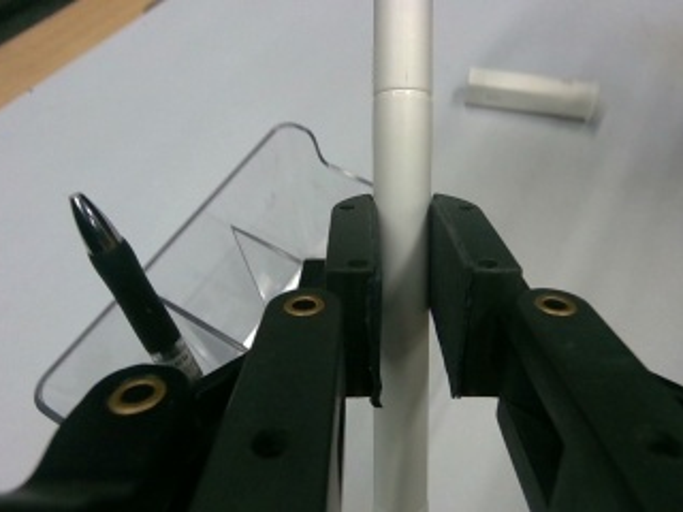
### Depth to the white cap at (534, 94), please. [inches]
12.3 in.

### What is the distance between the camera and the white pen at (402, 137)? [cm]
The white pen at (402, 137) sits about 8.7 cm away.

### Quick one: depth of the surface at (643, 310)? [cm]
Roughly 24.6 cm.

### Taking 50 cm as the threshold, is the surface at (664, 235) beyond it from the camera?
no

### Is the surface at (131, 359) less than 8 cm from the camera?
no

